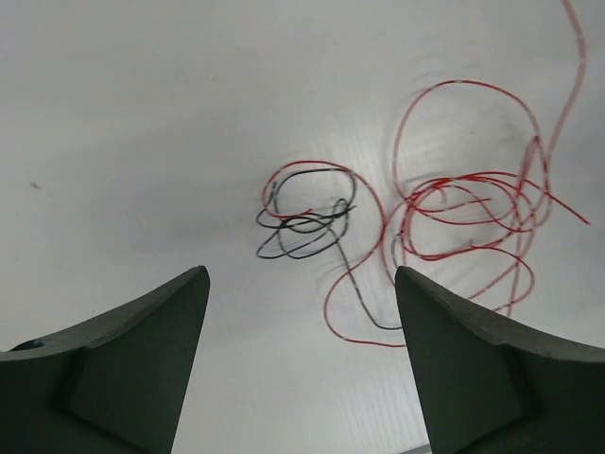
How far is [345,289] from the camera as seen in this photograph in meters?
0.266

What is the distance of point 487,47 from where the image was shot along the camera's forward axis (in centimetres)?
24.7

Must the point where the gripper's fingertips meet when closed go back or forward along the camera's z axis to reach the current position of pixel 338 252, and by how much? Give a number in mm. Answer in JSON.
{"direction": "forward", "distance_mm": 111}

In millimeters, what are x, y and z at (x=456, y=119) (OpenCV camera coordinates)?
(104, -78, 253)

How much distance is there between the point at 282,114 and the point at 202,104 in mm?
51

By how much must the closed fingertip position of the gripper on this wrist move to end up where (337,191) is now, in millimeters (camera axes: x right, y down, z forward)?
(24, -45, 104)

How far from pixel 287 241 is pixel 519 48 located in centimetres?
20.5

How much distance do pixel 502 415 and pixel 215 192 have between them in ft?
0.692

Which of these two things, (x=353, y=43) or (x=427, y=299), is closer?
(x=427, y=299)

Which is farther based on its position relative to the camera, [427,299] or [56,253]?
[56,253]

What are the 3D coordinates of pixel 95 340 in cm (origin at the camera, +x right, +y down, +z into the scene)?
(-4.3, 2.2, 7.6)

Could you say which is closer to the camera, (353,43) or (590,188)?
(353,43)

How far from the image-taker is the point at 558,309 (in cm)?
28.3

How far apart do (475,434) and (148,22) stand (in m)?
0.264

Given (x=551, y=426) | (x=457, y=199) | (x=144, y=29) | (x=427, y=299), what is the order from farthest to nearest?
(x=457, y=199) > (x=144, y=29) > (x=427, y=299) > (x=551, y=426)

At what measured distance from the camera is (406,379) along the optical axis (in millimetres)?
282

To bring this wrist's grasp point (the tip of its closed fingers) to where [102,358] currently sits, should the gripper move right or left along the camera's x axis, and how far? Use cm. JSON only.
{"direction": "left", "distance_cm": 3.9}

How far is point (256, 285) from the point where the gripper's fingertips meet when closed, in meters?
0.116

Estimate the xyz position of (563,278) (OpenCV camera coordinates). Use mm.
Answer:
(197, 35, 279)

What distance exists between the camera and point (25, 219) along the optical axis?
23.9 centimetres

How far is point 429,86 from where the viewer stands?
248mm

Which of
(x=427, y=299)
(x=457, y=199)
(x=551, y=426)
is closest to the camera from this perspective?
(x=551, y=426)

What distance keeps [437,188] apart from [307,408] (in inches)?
7.38

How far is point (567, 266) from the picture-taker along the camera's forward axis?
27.8cm

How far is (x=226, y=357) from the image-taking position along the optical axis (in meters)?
0.266

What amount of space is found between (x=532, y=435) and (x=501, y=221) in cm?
23.2

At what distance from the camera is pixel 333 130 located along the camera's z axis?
0.811 feet
